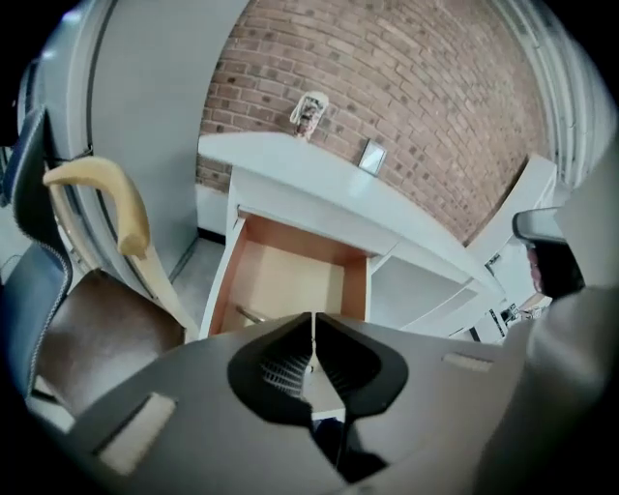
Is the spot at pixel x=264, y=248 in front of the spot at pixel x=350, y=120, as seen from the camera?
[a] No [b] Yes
b
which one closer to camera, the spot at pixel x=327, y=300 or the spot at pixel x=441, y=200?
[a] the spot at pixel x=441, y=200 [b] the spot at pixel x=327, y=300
b
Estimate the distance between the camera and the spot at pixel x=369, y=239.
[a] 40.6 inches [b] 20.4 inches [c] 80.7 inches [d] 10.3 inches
d
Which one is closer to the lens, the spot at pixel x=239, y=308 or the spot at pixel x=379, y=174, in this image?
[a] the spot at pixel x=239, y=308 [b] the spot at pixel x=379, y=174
a
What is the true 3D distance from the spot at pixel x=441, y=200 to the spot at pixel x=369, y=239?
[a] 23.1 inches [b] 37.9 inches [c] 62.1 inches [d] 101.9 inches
b
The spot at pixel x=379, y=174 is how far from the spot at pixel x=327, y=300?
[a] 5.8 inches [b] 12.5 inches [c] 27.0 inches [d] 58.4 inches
c
